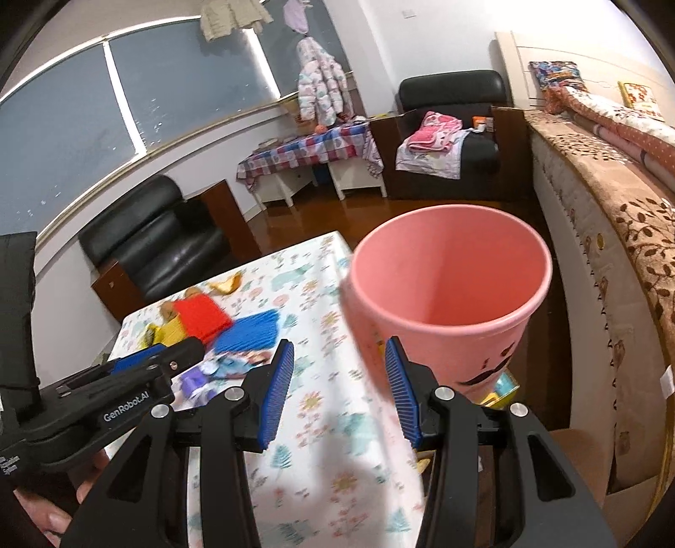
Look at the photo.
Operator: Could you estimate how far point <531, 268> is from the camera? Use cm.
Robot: That's 23.2 cm.
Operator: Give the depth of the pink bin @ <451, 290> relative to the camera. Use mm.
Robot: About 386 mm from the camera.
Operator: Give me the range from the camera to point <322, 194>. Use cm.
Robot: 213.1 cm, roughly.
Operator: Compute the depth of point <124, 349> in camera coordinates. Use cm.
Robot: 37.3 cm, roughly.
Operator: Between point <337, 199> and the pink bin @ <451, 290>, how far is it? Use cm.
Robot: About 168.8 cm, straight-line.
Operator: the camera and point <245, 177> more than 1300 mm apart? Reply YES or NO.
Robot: YES
